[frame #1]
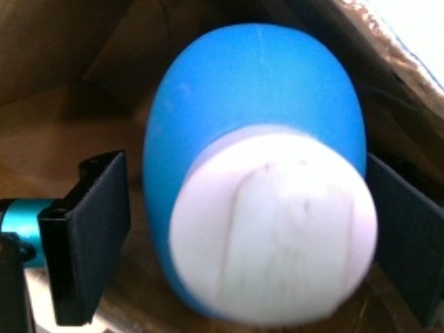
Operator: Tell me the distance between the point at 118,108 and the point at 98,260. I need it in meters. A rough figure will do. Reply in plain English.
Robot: The distance separating the point at 118,108 and the point at 98,260 is roughly 0.16 metres.
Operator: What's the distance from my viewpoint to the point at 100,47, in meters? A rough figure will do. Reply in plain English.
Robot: From the lens, the point at 100,47 is about 0.22 metres away.
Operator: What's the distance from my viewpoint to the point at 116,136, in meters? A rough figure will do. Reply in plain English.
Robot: The z-distance from the camera to the point at 116,136 is 0.19 metres.
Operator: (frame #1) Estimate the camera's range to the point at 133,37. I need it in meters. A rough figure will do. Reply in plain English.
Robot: The photo places the point at 133,37 at a depth of 0.23 metres.
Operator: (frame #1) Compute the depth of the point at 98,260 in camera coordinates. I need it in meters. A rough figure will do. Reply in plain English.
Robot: The distance from the camera to the point at 98,260 is 0.08 metres.
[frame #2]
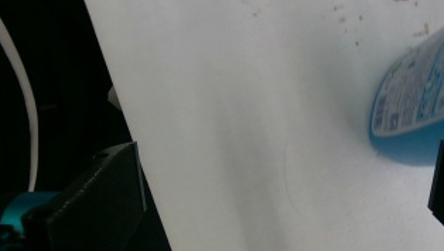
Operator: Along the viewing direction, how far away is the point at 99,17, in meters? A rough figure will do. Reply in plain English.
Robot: Looking through the camera, the point at 99,17 is about 0.25 metres away.
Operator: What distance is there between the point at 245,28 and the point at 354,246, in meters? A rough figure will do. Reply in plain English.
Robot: The point at 245,28 and the point at 354,246 are 0.18 metres apart.
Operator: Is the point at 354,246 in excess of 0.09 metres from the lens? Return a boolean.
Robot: true
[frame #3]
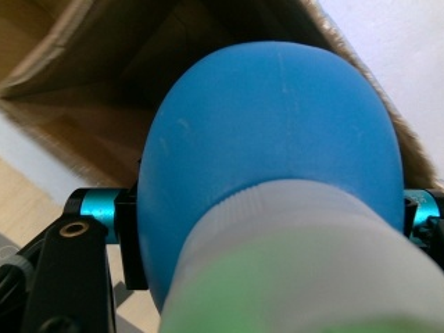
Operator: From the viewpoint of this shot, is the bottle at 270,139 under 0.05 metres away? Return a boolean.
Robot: false
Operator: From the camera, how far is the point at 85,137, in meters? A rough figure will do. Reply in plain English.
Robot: The point at 85,137 sits 0.12 metres from the camera.
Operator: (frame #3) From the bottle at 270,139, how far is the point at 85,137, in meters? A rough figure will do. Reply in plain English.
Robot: A string stretched from the bottle at 270,139 to the point at 85,137 would measure 0.08 metres.
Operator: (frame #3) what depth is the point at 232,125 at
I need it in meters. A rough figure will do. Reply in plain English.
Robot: The point at 232,125 has a depth from the camera of 0.08 metres.
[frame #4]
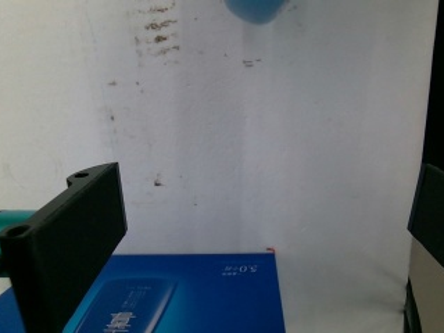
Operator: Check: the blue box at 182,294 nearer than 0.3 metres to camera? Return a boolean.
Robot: true
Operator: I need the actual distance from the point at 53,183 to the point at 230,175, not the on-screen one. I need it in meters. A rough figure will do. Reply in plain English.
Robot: The real-world distance between the point at 53,183 and the point at 230,175 is approximately 0.18 metres.
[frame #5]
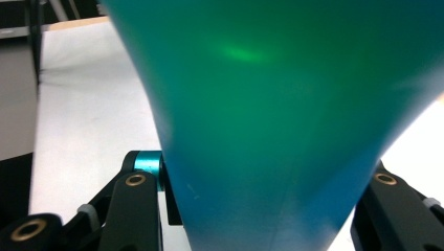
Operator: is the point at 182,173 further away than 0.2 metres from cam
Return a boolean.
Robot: false
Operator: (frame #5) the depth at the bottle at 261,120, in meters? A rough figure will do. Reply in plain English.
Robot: The depth of the bottle at 261,120 is 0.04 metres.
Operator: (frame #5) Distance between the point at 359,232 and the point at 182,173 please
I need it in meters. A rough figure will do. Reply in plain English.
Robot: In the real scene, the point at 359,232 and the point at 182,173 are separated by 0.06 metres, point to point.
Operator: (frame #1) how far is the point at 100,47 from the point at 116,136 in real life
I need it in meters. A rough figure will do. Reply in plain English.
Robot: The segment joining the point at 116,136 and the point at 100,47 has a length of 0.07 metres.
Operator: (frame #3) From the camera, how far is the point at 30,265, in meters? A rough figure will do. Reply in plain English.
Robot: The point at 30,265 is at a depth of 0.08 metres.
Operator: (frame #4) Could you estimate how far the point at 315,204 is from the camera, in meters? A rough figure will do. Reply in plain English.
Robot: The camera sees the point at 315,204 at a depth of 0.30 metres.
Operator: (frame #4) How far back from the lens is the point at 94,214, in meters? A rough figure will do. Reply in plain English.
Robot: Looking through the camera, the point at 94,214 is about 0.08 metres away.
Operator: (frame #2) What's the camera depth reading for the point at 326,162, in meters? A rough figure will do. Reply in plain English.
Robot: As far as I can tell, the point at 326,162 is 0.22 metres from the camera.
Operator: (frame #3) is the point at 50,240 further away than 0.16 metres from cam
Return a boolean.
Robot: false
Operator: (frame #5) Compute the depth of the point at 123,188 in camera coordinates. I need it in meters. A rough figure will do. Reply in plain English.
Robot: The camera's distance to the point at 123,188 comes out to 0.07 metres.
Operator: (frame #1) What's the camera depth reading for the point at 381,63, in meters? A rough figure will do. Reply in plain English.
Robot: The distance between the lens and the point at 381,63 is 0.08 metres.
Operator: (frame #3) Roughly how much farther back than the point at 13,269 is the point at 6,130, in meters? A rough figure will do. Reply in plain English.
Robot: Seen from the camera, the point at 6,130 lies further off than the point at 13,269 by about 0.19 metres.
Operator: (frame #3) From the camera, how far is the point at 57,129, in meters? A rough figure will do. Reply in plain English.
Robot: Measured from the camera, the point at 57,129 is 0.11 metres away.
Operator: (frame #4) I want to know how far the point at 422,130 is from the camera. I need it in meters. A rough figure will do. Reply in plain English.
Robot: The depth at the point at 422,130 is 0.27 metres.
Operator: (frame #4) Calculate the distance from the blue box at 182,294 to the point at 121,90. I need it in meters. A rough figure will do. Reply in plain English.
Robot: The actual distance between the blue box at 182,294 and the point at 121,90 is close to 0.19 metres.
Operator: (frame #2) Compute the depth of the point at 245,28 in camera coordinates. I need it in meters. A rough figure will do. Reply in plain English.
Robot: The point at 245,28 appears at a camera distance of 0.24 metres.
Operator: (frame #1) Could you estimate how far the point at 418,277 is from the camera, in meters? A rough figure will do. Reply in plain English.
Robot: The photo places the point at 418,277 at a depth of 0.08 metres.
